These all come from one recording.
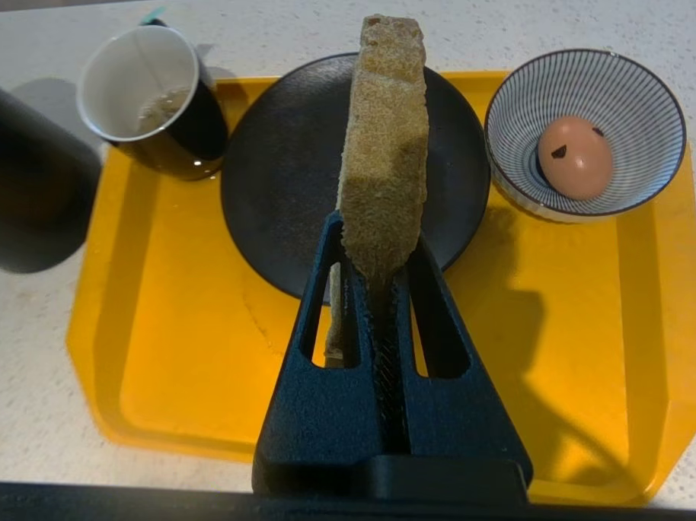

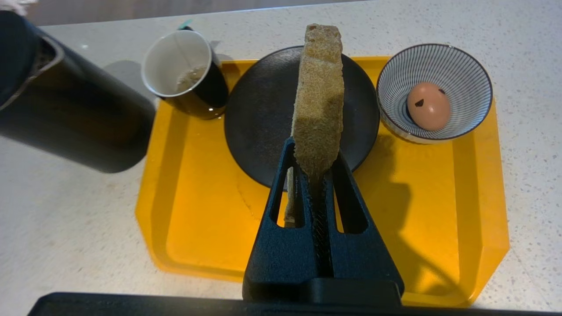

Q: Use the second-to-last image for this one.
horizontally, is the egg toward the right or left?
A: right
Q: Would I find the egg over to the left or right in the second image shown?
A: right
